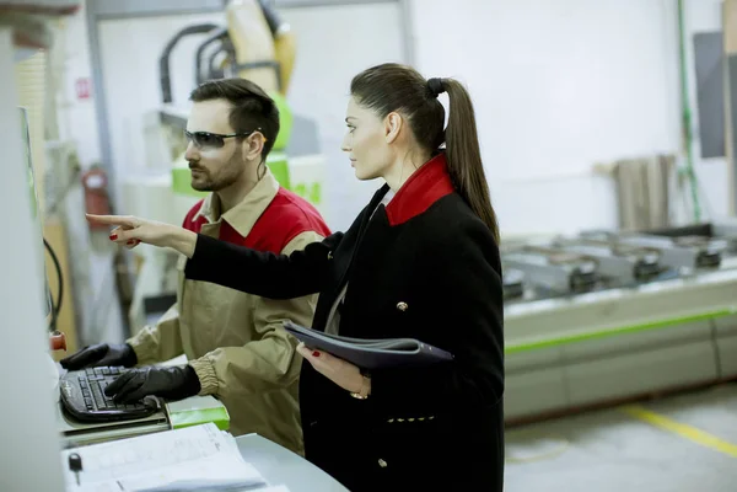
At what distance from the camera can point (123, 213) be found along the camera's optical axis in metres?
6.04

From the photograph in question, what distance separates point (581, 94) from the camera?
7340mm

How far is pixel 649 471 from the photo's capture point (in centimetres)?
395

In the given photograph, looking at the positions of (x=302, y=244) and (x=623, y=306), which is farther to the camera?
(x=623, y=306)

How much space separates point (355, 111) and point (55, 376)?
0.88 meters

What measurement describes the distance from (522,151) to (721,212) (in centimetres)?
198

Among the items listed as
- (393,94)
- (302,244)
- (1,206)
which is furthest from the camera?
(302,244)

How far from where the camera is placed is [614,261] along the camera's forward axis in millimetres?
4902

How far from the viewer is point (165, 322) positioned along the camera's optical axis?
7.97 ft

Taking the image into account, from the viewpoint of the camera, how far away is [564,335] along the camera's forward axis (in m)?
4.59

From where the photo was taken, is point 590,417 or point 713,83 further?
point 713,83

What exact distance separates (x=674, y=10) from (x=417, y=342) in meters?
7.03

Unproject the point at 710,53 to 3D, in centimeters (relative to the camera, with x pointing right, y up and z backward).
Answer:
(273, 153, -676)

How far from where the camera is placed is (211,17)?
6.21 metres

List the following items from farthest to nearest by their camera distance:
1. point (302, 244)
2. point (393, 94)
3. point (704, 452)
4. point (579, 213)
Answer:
point (579, 213)
point (704, 452)
point (302, 244)
point (393, 94)

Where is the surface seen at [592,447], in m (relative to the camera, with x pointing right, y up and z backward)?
(1.13, -1.02, -4.29)

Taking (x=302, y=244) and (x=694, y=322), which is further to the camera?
(x=694, y=322)

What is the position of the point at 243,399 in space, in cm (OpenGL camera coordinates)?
(-32, -40, -221)

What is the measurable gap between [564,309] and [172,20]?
357 cm

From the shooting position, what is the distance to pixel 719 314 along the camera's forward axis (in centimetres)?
486

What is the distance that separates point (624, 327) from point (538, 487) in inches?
48.9

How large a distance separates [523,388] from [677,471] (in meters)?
0.90

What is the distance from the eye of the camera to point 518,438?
446cm
